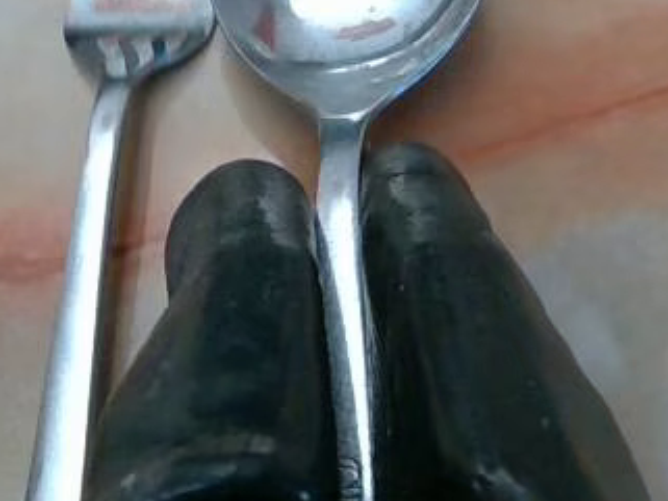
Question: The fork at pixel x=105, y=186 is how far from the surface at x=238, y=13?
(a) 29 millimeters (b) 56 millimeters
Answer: a

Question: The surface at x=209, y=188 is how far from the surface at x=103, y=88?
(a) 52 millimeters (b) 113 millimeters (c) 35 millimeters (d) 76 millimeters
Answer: c

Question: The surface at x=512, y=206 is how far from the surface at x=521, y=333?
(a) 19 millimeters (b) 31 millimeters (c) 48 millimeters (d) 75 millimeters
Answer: c

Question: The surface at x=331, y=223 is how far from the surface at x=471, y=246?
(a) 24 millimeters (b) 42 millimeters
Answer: a

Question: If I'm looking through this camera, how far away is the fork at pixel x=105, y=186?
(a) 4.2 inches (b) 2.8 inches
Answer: a

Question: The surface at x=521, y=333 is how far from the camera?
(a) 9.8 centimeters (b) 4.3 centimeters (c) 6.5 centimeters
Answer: c

